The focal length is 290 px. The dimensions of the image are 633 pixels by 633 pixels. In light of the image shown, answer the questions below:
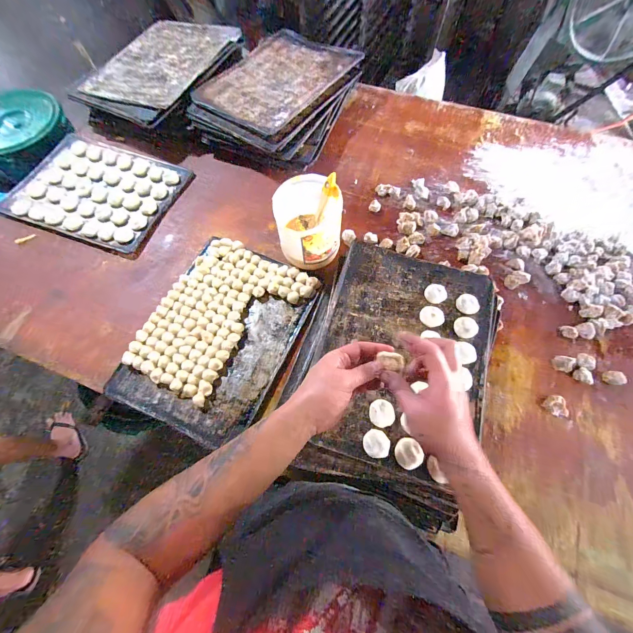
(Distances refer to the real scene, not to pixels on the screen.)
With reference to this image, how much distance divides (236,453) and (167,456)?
29.7 centimetres

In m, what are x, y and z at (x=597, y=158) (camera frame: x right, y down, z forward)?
(0.829, -0.466, 0.865)

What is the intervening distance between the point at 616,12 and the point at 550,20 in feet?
0.947

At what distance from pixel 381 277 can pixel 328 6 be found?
211.8cm

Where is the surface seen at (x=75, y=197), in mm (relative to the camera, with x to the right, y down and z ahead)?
(-691, -340, 840)

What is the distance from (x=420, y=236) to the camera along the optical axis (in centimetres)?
75.6

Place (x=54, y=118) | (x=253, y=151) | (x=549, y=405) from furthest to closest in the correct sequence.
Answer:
(x=54, y=118), (x=253, y=151), (x=549, y=405)

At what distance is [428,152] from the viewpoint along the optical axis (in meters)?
0.894

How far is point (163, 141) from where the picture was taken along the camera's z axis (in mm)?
867

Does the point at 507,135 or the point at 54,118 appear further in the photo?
the point at 54,118

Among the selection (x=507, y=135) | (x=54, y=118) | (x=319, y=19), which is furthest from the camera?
(x=319, y=19)

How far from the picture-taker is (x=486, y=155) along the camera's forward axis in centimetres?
89.2

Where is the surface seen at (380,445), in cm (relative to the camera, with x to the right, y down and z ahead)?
(11.1, 22.2, 50.6)

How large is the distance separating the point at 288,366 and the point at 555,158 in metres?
0.996

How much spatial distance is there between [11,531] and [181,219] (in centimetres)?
69.9

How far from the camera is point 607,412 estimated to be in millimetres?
591

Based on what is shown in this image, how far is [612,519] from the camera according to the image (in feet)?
1.751

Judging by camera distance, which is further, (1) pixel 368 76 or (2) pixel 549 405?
(1) pixel 368 76

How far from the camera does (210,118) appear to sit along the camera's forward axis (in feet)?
2.758

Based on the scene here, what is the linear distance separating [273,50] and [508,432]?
4.217 ft

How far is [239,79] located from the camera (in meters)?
0.912

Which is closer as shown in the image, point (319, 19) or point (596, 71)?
point (596, 71)

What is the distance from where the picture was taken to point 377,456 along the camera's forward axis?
0.503m
